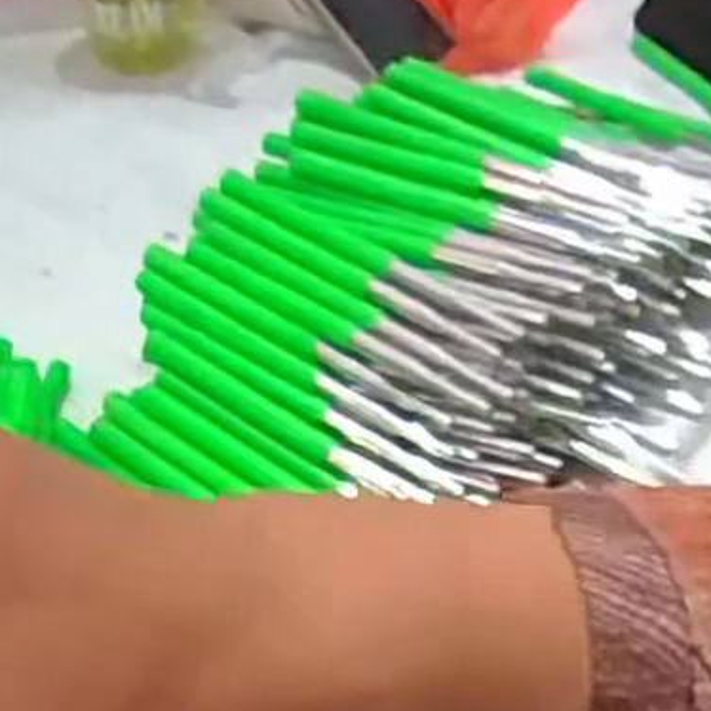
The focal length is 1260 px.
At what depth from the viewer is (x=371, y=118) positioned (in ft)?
2.143

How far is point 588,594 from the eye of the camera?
0.905 feet

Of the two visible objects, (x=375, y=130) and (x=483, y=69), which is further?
(x=483, y=69)

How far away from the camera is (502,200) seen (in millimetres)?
618

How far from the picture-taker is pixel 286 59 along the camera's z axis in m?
0.908

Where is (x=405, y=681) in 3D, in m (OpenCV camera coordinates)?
(0.009, 0.062, 0.246)

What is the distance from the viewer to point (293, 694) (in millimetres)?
234

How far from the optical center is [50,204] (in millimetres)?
776

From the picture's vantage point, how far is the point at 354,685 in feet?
0.790

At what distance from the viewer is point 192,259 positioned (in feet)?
2.017

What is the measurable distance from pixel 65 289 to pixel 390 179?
0.223 metres

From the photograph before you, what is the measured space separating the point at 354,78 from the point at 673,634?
0.688m

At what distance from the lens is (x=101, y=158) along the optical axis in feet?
2.586

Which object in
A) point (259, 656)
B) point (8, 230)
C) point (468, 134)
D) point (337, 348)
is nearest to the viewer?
point (259, 656)

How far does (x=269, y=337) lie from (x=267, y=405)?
0.032m

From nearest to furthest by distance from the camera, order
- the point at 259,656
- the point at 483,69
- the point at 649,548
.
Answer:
the point at 259,656, the point at 649,548, the point at 483,69

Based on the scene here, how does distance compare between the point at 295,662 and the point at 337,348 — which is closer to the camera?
the point at 295,662

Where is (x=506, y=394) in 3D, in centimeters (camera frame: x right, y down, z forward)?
(6.9, 1.7, 58.7)

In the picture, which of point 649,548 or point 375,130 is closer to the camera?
point 649,548

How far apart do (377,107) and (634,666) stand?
17.02 inches

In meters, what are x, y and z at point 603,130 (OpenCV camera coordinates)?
(0.158, -0.144, 0.814)

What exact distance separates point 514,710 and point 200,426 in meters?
0.339

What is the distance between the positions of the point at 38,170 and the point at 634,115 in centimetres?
39.1
